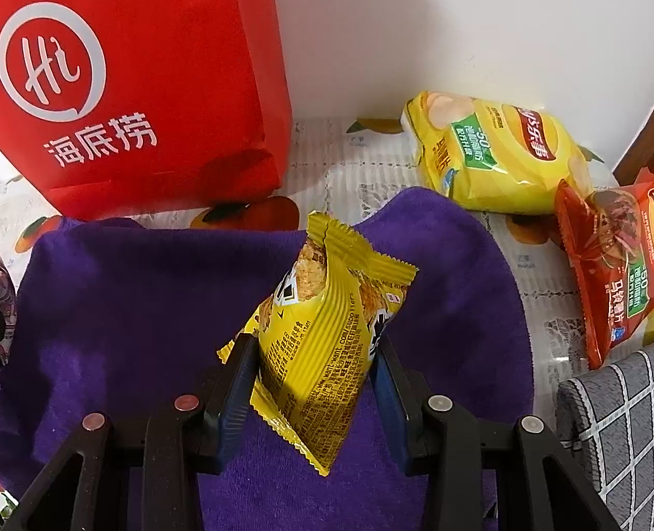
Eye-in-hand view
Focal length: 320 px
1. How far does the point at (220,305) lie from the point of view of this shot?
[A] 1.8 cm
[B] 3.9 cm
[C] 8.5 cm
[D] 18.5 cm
[D]
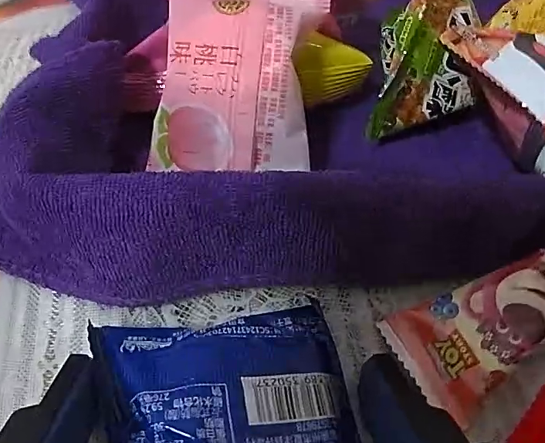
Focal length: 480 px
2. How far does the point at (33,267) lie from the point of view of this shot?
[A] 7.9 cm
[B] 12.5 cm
[B]
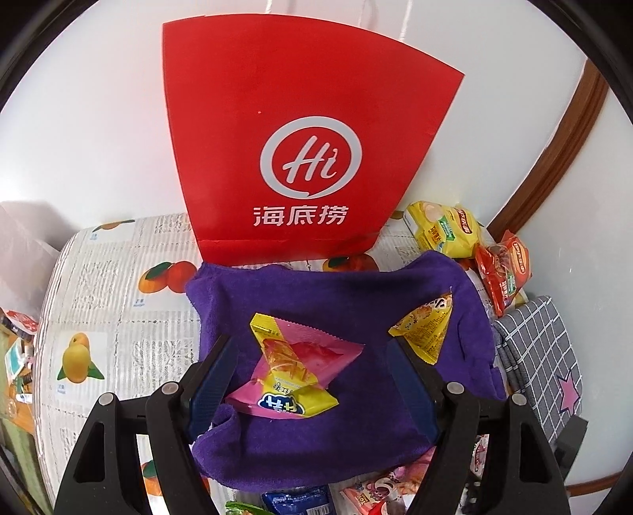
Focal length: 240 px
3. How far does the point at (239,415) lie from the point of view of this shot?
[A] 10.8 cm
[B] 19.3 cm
[B]
